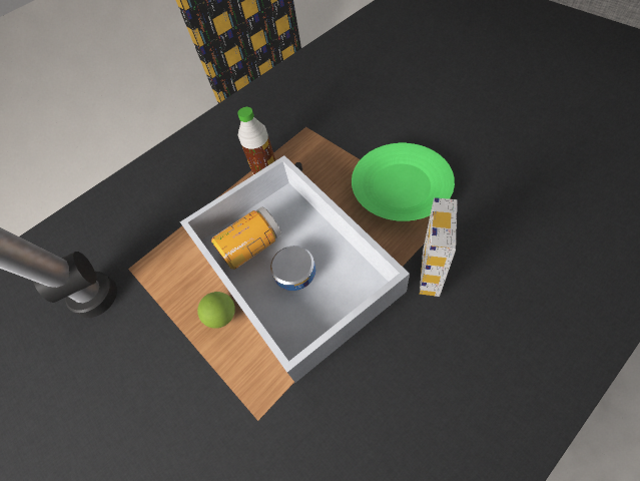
The can at <292, 268> lies at roughly 74.7 cm from the camera.
The bottle at <254, 140> lies at roughly 81.6 cm from the camera.
The jar at <246, 237> lies at roughly 75.3 cm from the camera.
The spot at pixel <253, 186> lies at roughly 84.0 cm from the camera.
The plate at <402, 181> lies at roughly 86.8 cm from the camera.
The spot at pixel <31, 429> lies at roughly 68.4 cm from the camera.
